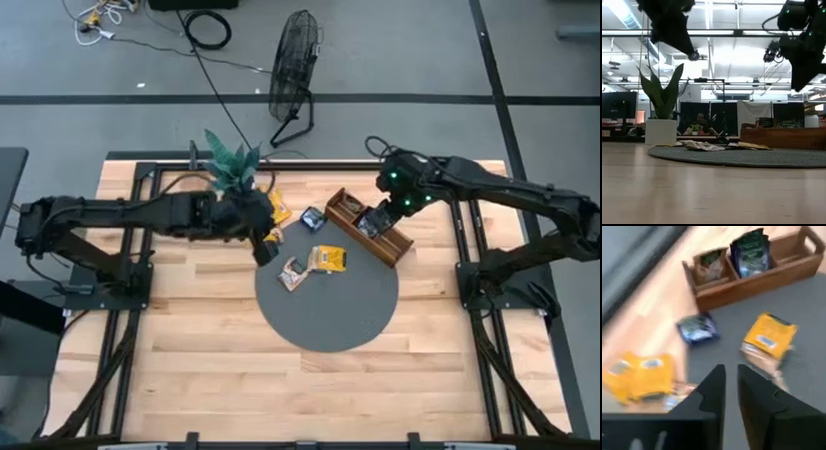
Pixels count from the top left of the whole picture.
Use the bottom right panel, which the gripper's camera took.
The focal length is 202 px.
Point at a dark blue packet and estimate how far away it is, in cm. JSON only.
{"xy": [698, 329], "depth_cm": 34.5}
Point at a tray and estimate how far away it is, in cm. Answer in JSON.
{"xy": [762, 273], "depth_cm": 34.8}
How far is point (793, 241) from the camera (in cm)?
38.9
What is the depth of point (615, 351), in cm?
36.0
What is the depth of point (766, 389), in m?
0.075
